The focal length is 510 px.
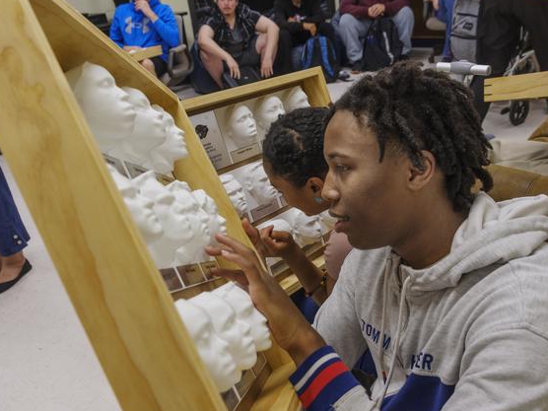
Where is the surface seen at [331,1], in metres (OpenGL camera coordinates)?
(0.78, 2.75, -6.88)

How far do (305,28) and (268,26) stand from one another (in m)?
0.67

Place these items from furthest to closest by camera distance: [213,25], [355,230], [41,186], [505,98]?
1. [213,25]
2. [505,98]
3. [355,230]
4. [41,186]

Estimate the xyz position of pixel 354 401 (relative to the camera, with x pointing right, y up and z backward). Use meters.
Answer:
(0.12, -0.29, -0.75)

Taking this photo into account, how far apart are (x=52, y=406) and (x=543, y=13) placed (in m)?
3.28

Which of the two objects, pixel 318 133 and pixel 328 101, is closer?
pixel 318 133

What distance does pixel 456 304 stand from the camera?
807 mm

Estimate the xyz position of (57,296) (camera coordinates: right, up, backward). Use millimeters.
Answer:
(-1044, -438, -2501)

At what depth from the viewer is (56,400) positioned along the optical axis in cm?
186

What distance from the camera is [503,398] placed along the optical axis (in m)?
0.66

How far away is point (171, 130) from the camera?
0.93 m

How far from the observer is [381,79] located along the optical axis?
34.5 inches

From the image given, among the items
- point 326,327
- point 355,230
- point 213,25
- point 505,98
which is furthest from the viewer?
point 213,25

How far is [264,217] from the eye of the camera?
1.56 m

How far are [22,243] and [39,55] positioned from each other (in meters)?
2.35

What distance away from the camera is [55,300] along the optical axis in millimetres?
2467

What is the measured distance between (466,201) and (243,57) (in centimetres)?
435

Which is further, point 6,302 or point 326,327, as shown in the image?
point 6,302

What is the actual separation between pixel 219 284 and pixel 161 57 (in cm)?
433

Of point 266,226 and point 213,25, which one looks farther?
point 213,25

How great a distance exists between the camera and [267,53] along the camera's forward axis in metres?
4.95

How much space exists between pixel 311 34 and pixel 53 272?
3.91 metres

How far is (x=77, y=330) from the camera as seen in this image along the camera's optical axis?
87.8 inches
